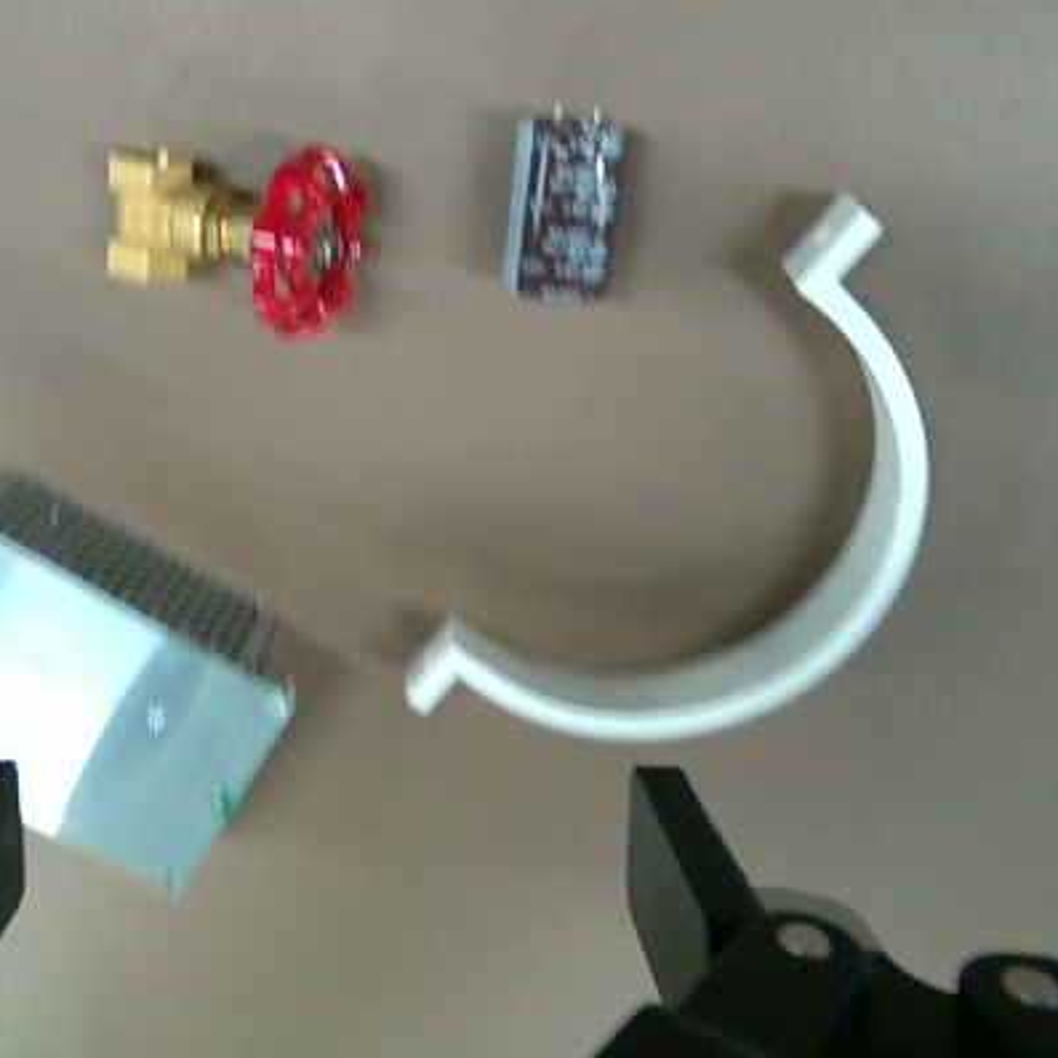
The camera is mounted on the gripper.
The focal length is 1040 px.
> In a mirrored copy of this image, which would be further right, the dark electrolytic capacitor or the brass valve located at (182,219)?
the brass valve
> Placing cropped thumbnails of the dark electrolytic capacitor and the brass valve side by side in their original left-to-right order, which would be at the right end, the brass valve or the dark electrolytic capacitor?
the dark electrolytic capacitor
> If the image is split into two equal columns numbered 0 and 1 from the left, which holds the red handwheel, column 1 or column 0?
column 0
> Suppose a robot drags the red handwheel a little to the right. Relative to the image, is that toward the centre or away from the centre?
toward the centre
